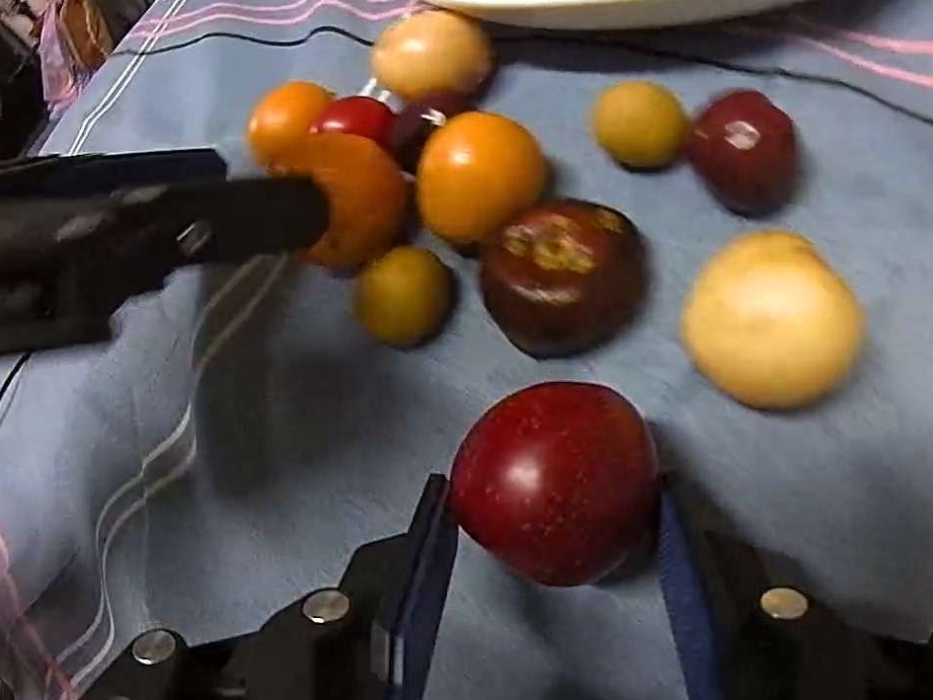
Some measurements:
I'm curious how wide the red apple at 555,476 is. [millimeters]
38 millimeters

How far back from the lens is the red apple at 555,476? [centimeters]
10 centimeters

